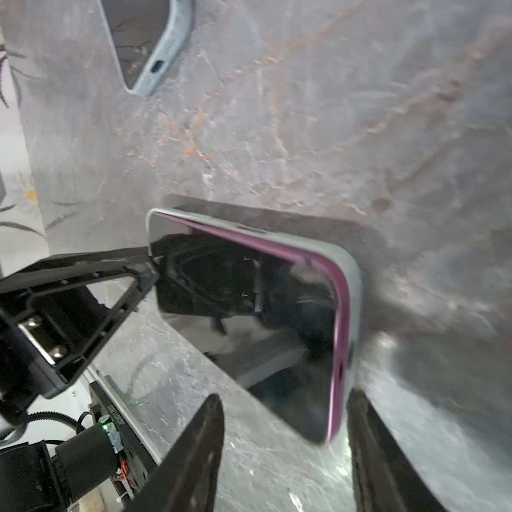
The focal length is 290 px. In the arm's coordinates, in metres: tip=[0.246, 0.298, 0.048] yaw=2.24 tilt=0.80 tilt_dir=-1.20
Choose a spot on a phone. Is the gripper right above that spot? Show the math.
Phone: at (260, 294)
Going straight down, the gripper lands at: (318, 378)
Error right in the image ≈ -0.028 m
Error up in the image ≈ 0.024 m
Image right, in the arm's axes = (cos(yaw), sin(yaw)) = (cos(2.24), sin(2.24)) = (-0.620, 0.784)
Image up, in the arm's axes = (-sin(yaw), cos(yaw)) = (-0.784, -0.620)
Move = error right × image right + error up × image up = -0.028 × (-0.620, 0.784) + 0.024 × (-0.784, -0.620) = (-0.001, -0.037) m
New position = tip + move = (0.246, 0.298) + (-0.001, -0.037) = (0.245, 0.261) m
Length of the move = √((-0.001)² + (-0.037)²) = 0.037 m
Lined up (within 0.02 m)? 0.037 ≥ 0.02, so no
